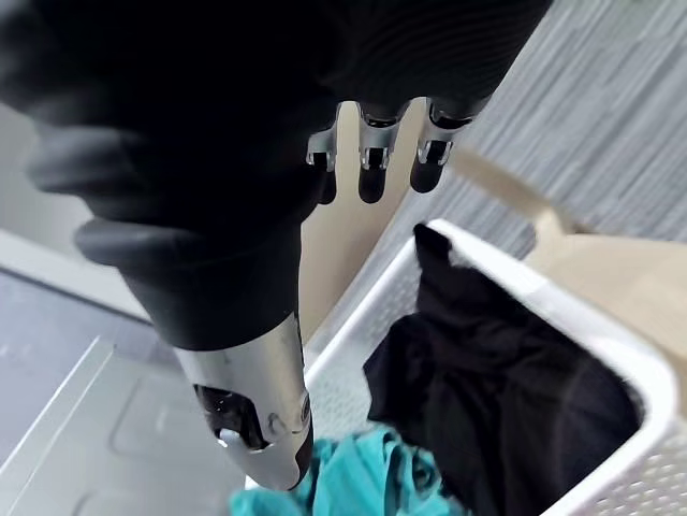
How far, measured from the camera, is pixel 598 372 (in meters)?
0.210

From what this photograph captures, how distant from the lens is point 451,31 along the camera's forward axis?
0.056 meters

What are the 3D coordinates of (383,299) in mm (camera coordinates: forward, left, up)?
(332, -50, -30)

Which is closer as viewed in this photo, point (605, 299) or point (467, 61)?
point (467, 61)

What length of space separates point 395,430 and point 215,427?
30.9cm

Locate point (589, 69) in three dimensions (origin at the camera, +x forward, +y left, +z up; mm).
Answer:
(770, -614, 483)

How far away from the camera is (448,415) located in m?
0.308

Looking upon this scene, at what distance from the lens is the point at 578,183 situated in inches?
28.15

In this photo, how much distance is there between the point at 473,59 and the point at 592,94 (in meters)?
0.966

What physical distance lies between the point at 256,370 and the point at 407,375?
301mm

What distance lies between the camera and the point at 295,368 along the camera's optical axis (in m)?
0.066

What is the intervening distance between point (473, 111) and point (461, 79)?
0.151ft

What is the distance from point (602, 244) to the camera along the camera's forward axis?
0.871 feet

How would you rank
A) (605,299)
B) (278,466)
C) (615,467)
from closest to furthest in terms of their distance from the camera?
1. (278,466)
2. (615,467)
3. (605,299)

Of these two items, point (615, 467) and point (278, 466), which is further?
point (615, 467)

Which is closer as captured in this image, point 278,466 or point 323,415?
point 278,466

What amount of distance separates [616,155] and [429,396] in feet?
2.304

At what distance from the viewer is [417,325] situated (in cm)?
32.9

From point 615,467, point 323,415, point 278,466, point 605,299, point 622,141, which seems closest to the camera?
point 278,466

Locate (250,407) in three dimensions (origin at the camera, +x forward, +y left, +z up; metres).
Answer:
(0.062, 0.016, -0.027)

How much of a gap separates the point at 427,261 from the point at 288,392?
0.268 metres

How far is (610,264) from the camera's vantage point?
0.835 ft

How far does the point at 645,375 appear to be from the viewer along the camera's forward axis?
16.1 centimetres
